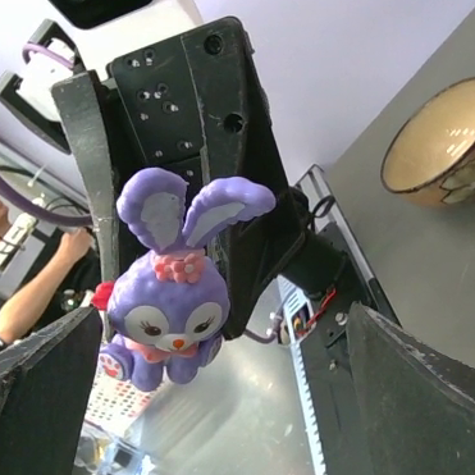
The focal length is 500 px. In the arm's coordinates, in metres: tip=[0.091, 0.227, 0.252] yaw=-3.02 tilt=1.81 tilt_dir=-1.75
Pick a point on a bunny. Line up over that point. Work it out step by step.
Bunny: at (167, 306)
Spot straight below the gripper: (224, 314)
Gap right in the picture ≈ -0.004 m
Gap up in the picture ≈ -0.008 m
Picture right, in the arm's axes = (cos(yaw), sin(yaw)) = (cos(-3.02), sin(-3.02)) = (-0.993, -0.121)
Picture up, in the arm's axes = (-sin(yaw), cos(yaw)) = (0.121, -0.993)
Move = gap right × picture right + gap up × picture up = -0.004 × (-0.993, -0.121) + (-0.008) × (0.121, -0.993) = (0.003, 0.008) m
Target = tip + move = (0.091, 0.227) + (0.003, 0.008) = (0.094, 0.235) m
Distance to move = √(0.003² + 0.008²) = 0.009 m
Lined up before the move (within 0.02 m)? 0.009 < 0.02, so yes
